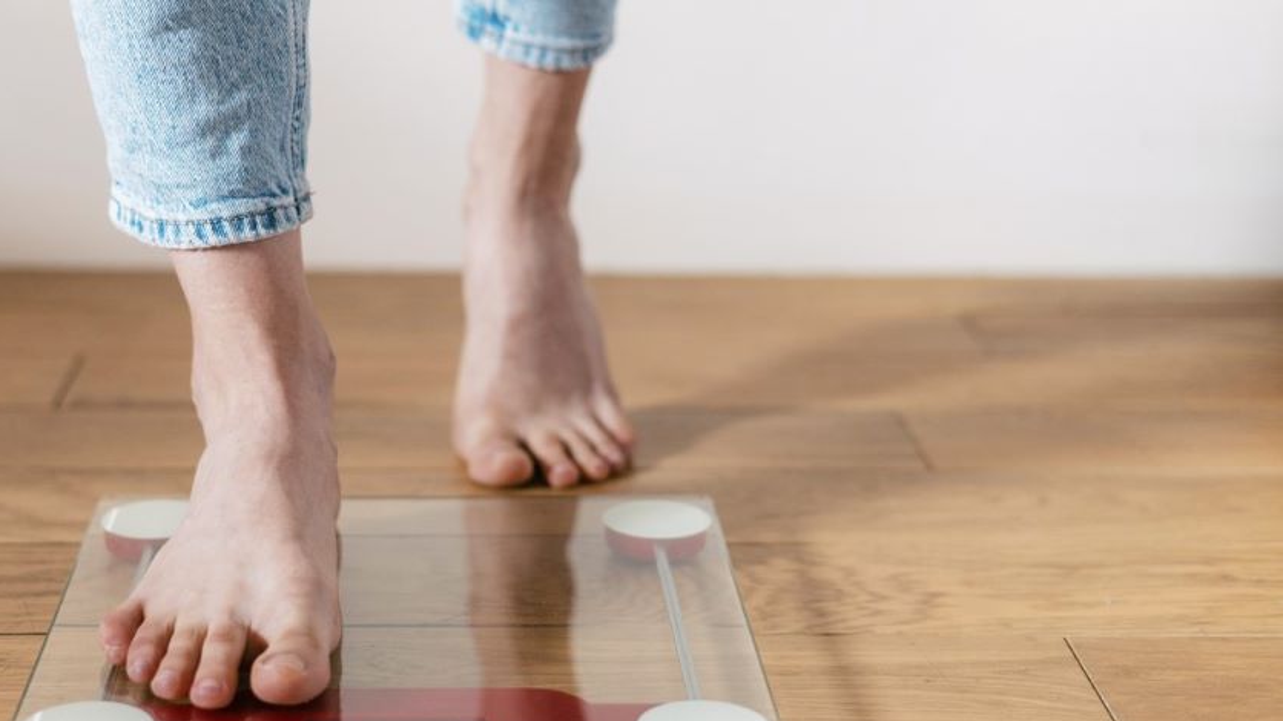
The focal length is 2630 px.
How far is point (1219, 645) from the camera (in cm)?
115.7
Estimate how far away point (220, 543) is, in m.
1.11
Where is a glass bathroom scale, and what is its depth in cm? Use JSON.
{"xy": [441, 661], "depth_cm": 110.5}
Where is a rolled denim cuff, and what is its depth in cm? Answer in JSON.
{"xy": [211, 226], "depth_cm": 108.2}
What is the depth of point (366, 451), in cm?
139.9
